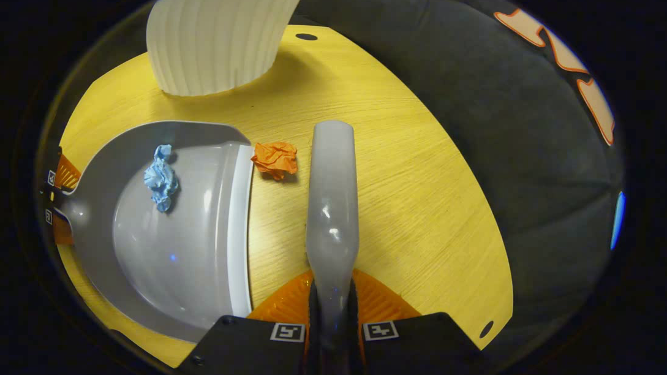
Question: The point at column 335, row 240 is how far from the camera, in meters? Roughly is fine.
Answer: 0.11 m

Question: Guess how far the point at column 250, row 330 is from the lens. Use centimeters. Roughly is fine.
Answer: 5 cm

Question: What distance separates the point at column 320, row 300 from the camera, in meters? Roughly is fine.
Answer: 0.09 m

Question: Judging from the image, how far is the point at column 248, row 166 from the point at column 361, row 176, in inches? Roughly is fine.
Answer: 4 in

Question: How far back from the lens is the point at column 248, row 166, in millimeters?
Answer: 161 mm

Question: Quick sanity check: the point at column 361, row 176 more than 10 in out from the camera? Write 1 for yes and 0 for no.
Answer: 0

